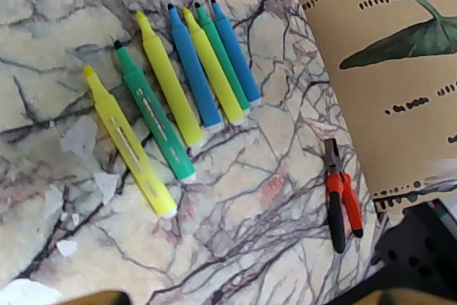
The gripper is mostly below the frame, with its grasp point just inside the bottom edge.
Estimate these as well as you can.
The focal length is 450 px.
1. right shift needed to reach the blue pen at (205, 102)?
No
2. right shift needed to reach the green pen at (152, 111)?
No
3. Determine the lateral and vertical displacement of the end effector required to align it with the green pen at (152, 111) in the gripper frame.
Move 0.063 m to the left and 0.078 m down.
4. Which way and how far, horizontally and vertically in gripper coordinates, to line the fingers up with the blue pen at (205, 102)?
The sideways and vertical offset from the gripper's axis to the blue pen at (205, 102) is 0.027 m to the left and 0.102 m down.
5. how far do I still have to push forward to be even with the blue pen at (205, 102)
0.286 m.
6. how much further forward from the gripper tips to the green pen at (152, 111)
Roughly 0.228 m ahead of the tips.
